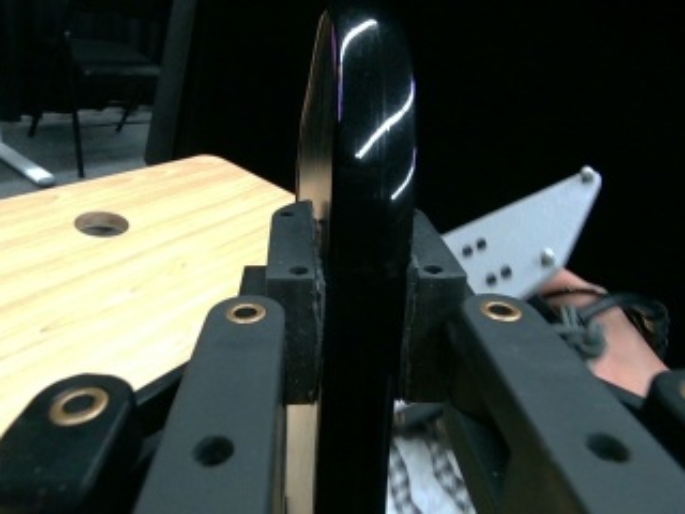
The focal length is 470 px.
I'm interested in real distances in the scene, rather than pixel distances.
straight-line distance point (371, 170) to point (375, 290): 0.8 inches
lens-to-point (215, 180) distance: 23.3 inches
point (619, 371) camera range: 8.8 inches
point (375, 290) camera distance: 3.3 inches
